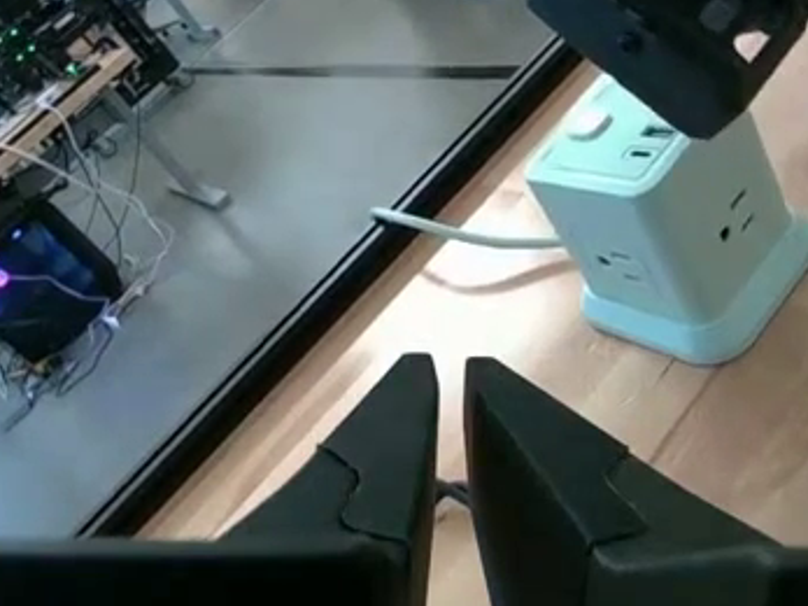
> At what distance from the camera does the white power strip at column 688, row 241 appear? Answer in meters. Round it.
0.27 meters.
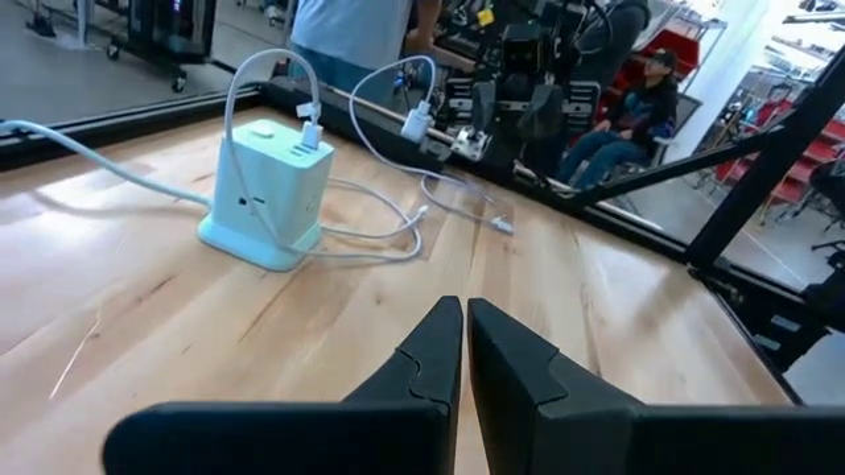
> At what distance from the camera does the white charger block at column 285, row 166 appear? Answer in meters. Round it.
0.30 meters.
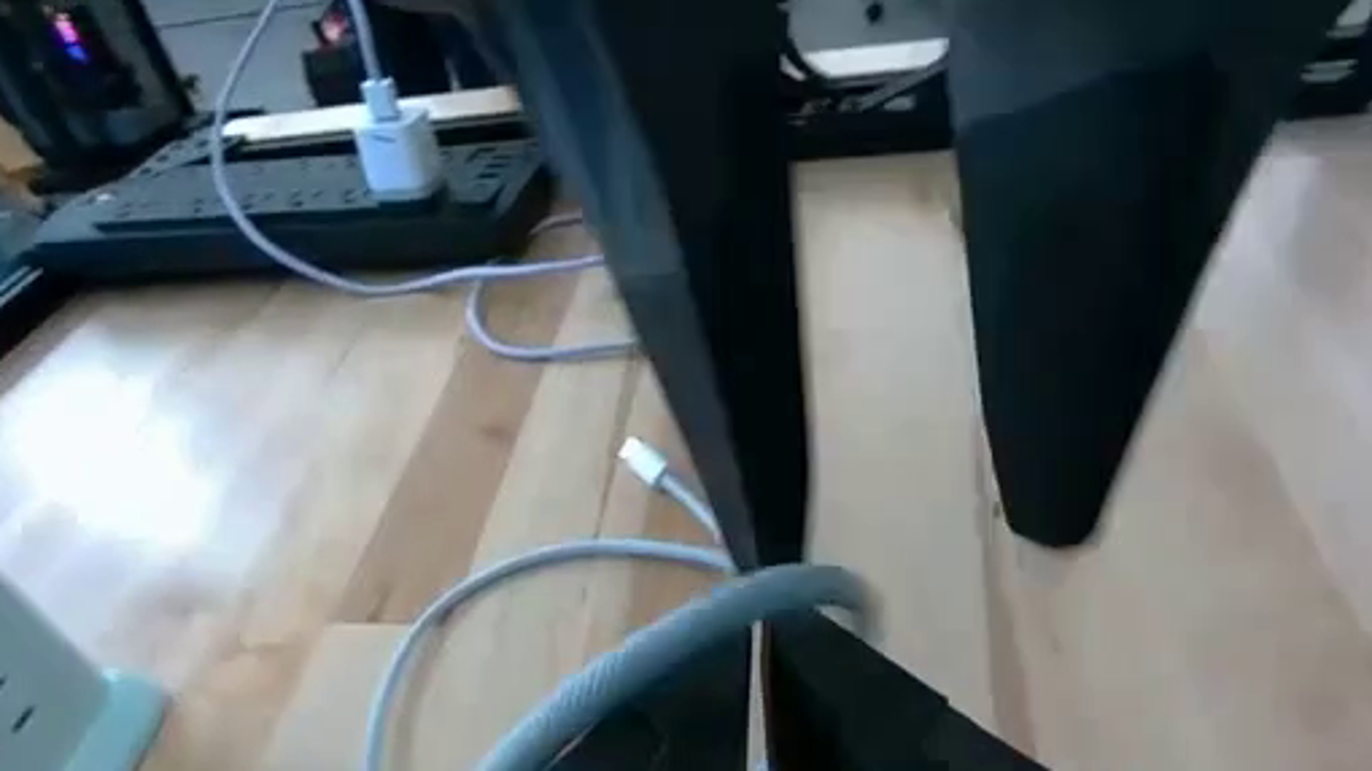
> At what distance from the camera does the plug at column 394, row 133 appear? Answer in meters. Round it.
0.43 meters.
